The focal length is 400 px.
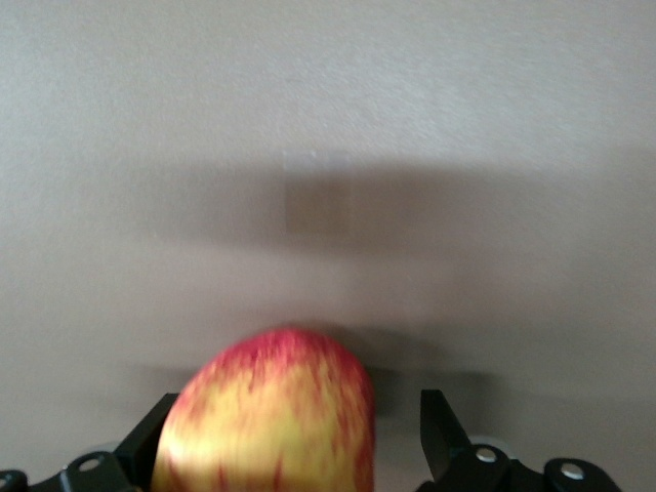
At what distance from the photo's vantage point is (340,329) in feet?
0.500

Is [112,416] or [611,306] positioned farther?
[112,416]

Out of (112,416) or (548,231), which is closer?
(548,231)

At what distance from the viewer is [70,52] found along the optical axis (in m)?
0.141

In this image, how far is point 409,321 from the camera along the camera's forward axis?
148 millimetres

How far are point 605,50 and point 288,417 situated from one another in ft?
0.466

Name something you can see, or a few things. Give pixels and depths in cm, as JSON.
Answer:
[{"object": "apple", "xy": [269, 416], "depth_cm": 10.1}]

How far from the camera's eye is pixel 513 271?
0.458 ft

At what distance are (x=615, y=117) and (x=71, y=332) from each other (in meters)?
0.219

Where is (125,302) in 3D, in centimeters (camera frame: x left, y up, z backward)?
(8.4, -2.1, -16.1)

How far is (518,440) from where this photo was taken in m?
0.154

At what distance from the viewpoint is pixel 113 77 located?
0.141 m

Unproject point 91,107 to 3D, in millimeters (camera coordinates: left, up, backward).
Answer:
(88, 53, -144)

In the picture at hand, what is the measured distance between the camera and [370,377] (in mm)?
155

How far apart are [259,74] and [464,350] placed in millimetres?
123

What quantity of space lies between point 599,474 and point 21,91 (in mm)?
218

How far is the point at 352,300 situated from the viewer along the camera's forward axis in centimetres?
14.9

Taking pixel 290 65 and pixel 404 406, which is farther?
pixel 404 406
